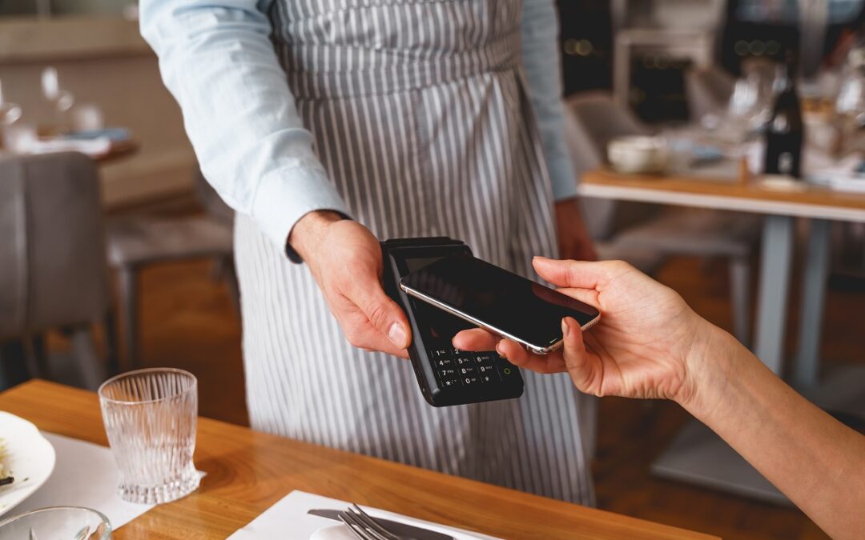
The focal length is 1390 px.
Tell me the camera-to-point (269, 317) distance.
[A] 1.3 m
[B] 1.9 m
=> [A] 1.3 m
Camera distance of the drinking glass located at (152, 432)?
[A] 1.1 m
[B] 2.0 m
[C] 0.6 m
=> [A] 1.1 m
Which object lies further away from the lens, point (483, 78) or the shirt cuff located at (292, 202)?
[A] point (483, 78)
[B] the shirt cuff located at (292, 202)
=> [A] point (483, 78)
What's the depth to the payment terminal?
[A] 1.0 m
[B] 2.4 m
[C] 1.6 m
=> [A] 1.0 m
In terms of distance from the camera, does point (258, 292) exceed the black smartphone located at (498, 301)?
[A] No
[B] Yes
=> [B] Yes
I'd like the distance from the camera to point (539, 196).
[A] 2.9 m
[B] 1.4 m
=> [B] 1.4 m
